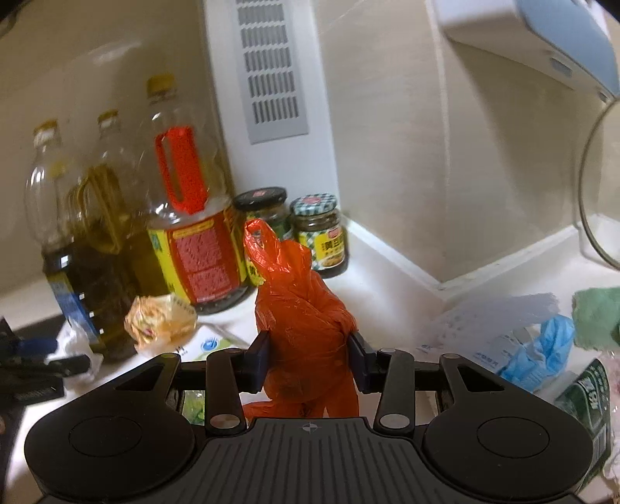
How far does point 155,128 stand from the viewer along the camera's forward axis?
10.09 inches

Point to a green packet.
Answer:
(585, 396)

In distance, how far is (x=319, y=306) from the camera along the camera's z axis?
14.2 centimetres

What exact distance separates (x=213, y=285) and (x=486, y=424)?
0.320 metres

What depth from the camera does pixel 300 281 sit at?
0.150 metres

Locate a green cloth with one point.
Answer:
(597, 318)

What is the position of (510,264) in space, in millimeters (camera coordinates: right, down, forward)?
(215, -5, 253)

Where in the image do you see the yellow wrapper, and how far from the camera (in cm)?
(159, 318), 25.3 cm

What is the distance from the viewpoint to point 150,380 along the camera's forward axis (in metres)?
0.076

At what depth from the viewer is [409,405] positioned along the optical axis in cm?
6.3

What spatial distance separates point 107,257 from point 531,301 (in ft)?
1.310

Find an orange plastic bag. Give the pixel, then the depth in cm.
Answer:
[302, 322], 12.8 cm

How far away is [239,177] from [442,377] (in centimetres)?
35.4

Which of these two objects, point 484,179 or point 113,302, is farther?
point 113,302

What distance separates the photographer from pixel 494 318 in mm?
182

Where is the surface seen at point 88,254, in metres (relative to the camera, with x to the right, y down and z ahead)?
(-0.227, -0.015, 0.241)

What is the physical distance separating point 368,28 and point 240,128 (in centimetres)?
20.3

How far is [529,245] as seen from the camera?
0.270 m

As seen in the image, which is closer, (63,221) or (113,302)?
(63,221)

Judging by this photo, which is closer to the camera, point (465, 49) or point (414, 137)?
point (465, 49)

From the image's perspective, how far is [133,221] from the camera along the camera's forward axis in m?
0.303
